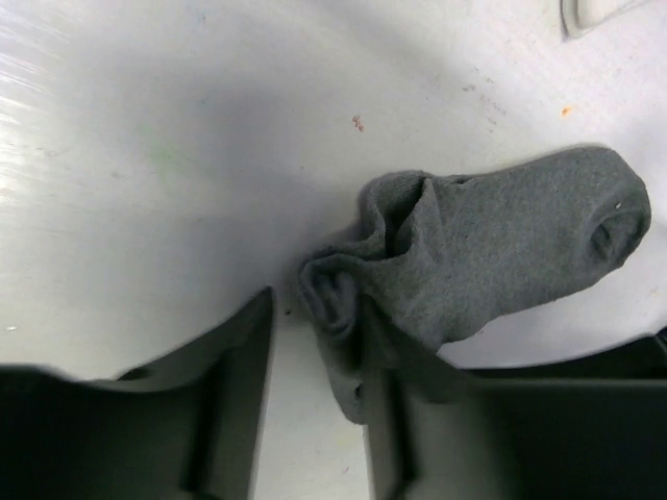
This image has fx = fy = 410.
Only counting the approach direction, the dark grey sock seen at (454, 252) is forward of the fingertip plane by four centimetres.
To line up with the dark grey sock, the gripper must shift right.
